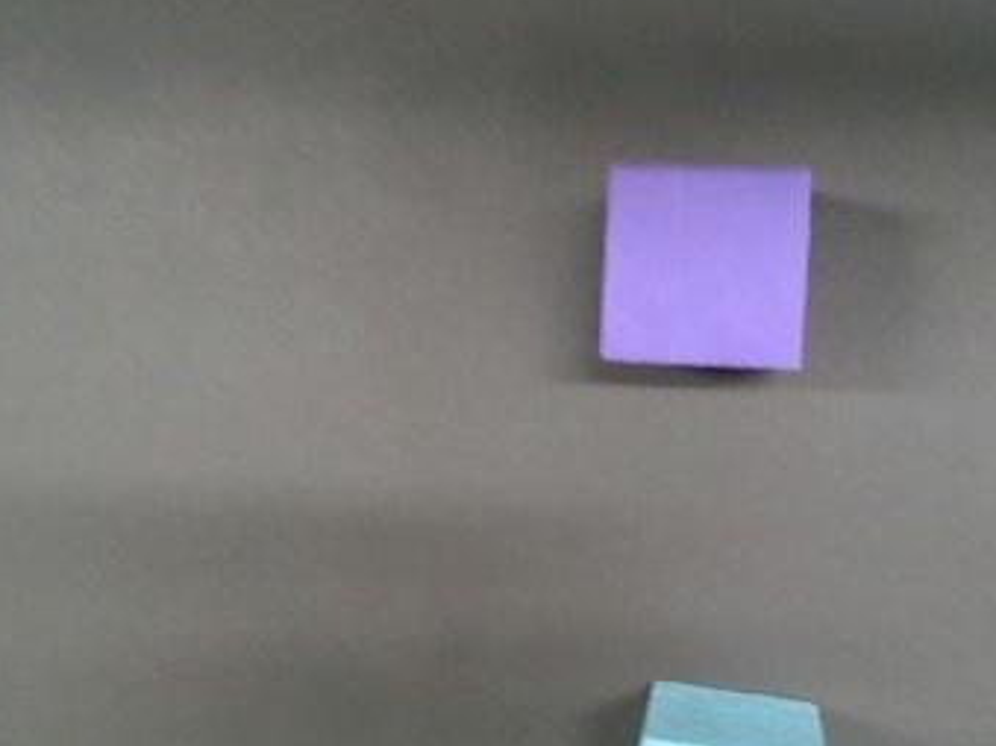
Operator: Sorting the image centre and the purple block near <706, 268> by x descending, which comes first, the centre or the object?
Robot: the object
Operator: With 12 o'clock as straight ahead, which is closer to the direction of the purple block near <706, 268> for a viewer in front of the camera looking back at it: 9 o'clock or 3 o'clock?
Robot: 9 o'clock
